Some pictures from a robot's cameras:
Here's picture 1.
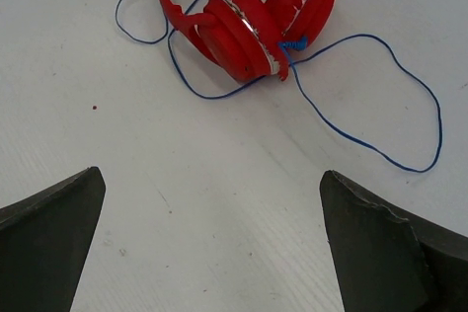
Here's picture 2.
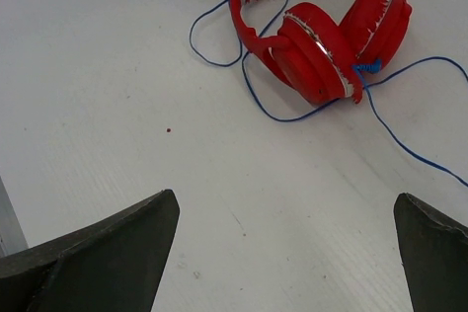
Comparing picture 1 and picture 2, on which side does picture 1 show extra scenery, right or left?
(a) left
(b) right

b

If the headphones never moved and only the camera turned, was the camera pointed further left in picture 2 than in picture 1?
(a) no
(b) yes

b

